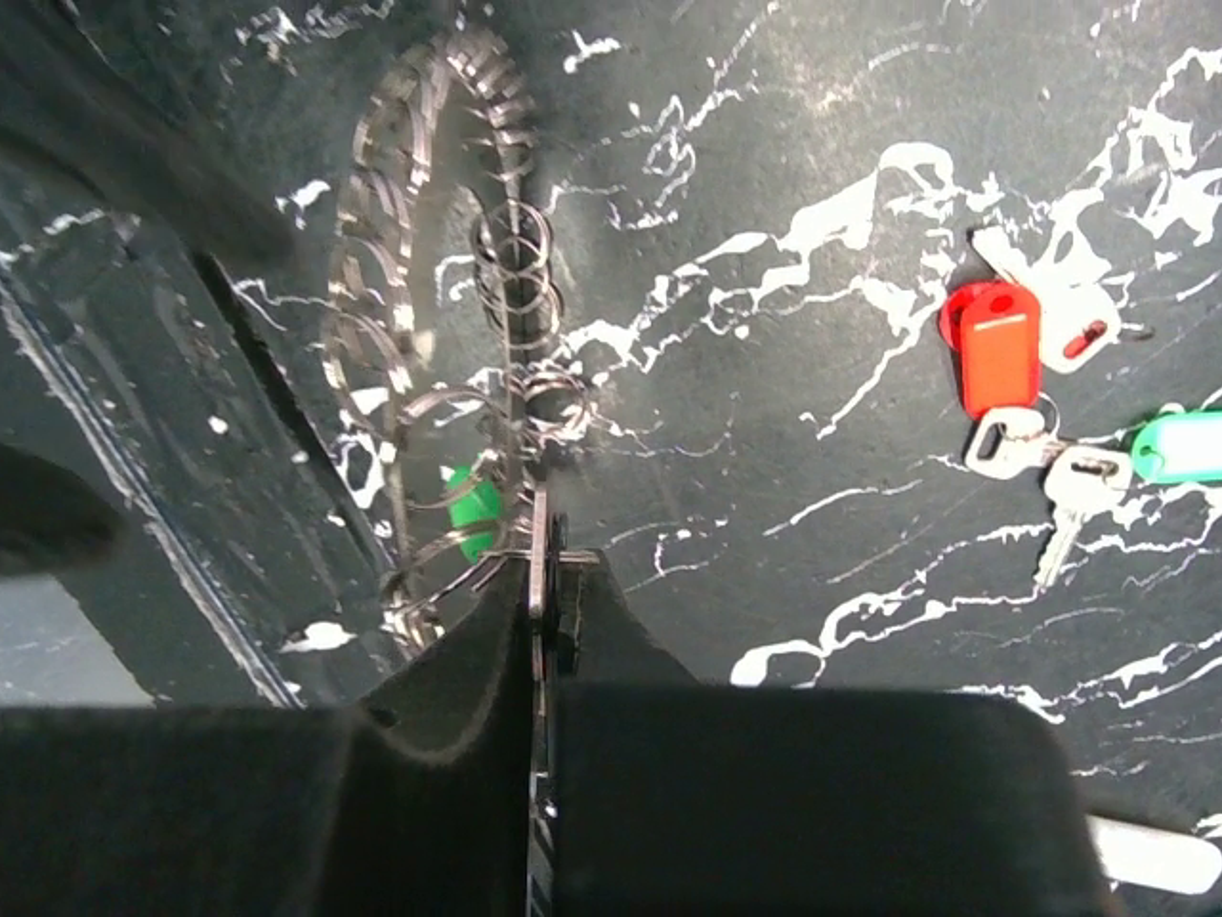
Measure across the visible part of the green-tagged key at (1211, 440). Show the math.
True span ~ 2.2 cm
Edge pixels: (1211, 411), (1211, 480)
Span in the image = 480 - 411 = 69 px
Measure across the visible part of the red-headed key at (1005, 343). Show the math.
True span ~ 2.2 cm
Edge pixels: (959, 354), (1037, 337)
Span in the image = sqrt((1037 - 959)**2 + (354 - 337)**2) = 80 px
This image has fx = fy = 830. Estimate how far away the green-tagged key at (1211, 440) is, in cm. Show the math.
Depth = focal length * true span / span in the image = 830 * 2.2 / 69 = 26.5 cm
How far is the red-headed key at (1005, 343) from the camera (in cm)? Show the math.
Depth = focal length * true span / span in the image = 830 * 2.2 / 80 = 22.8 cm
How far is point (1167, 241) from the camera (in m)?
0.235
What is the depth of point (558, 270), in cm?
25.2
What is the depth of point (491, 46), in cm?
22.8
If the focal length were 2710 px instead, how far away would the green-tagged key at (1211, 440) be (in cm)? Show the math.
Depth = focal length * true span / span in the image = 2710 * 2.2 / 69 = 86.4 cm
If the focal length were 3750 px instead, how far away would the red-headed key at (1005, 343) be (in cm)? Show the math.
Depth = focal length * true span / span in the image = 3750 * 2.2 / 80 = 103.1 cm
